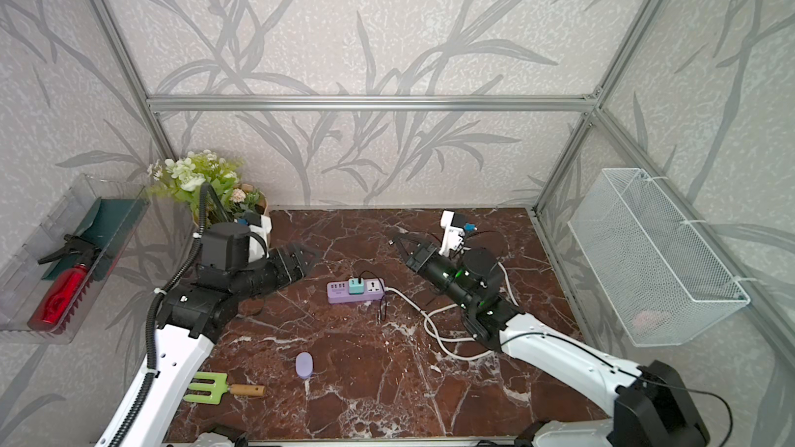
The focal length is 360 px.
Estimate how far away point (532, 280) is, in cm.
105.8
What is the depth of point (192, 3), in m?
0.797
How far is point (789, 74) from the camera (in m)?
0.566
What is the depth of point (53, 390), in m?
0.699
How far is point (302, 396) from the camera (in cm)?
84.6
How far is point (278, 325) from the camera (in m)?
0.961
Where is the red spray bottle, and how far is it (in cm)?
(65, 298), 60.0 cm
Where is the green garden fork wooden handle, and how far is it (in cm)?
(235, 389), 83.5 cm
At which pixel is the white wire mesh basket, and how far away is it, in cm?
(671, 289), 62.1 cm
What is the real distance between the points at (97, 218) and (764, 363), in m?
1.246
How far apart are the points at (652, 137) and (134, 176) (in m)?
1.259
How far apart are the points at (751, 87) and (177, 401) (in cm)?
102.3
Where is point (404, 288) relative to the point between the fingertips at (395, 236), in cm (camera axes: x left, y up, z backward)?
-6.0, -14.7, -27.8
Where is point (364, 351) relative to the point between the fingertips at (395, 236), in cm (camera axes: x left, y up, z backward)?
5.8, -29.1, -16.0
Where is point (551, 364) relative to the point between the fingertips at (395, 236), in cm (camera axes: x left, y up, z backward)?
-19.8, -18.9, 23.2
